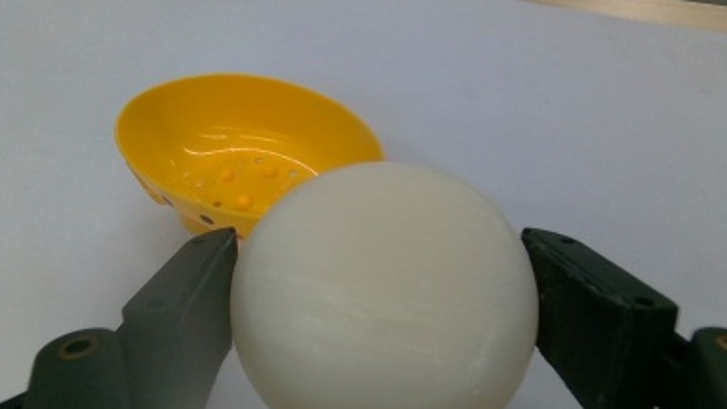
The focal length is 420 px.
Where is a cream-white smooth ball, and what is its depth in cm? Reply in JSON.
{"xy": [385, 301], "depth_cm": 7.1}
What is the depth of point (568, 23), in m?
0.299
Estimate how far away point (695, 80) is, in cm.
25.3
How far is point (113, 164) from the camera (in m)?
0.250
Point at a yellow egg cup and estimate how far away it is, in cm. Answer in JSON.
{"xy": [229, 137], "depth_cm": 20.6}
